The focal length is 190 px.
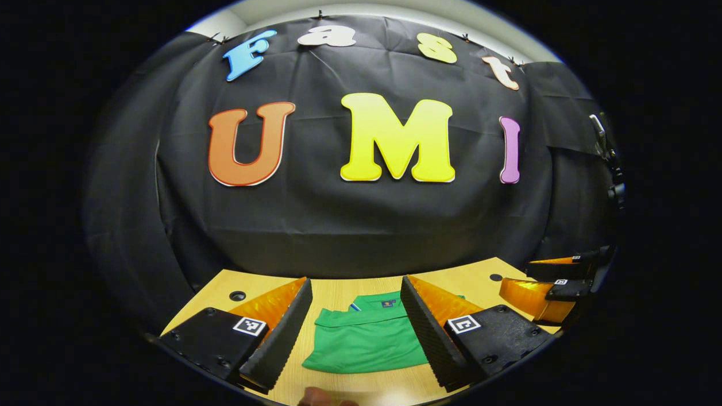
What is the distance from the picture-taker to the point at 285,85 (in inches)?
17.21

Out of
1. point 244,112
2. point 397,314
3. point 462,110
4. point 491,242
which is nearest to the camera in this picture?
point 397,314

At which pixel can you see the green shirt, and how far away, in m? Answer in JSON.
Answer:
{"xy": [367, 340], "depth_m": 0.270}

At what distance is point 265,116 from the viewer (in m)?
0.44

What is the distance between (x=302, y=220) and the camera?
0.48m

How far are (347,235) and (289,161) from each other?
281mm

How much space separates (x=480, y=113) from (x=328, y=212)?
2.181 feet

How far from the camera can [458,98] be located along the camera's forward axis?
482 mm

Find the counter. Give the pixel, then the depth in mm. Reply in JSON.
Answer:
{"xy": [336, 286], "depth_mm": 482}

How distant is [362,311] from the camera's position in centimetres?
36.8

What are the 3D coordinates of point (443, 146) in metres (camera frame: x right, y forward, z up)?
(0.255, 0.502, 0.198)

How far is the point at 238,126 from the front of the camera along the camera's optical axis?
1.405 ft

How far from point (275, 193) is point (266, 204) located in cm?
4.4

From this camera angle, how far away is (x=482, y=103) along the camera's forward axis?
19.19 inches

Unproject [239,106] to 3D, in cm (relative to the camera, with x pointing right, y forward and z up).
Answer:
(-39.3, 42.2, 36.2)

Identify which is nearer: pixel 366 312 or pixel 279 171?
pixel 366 312

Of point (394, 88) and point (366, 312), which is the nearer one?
point (366, 312)

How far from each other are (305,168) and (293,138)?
0.347 feet

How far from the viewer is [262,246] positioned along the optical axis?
477mm
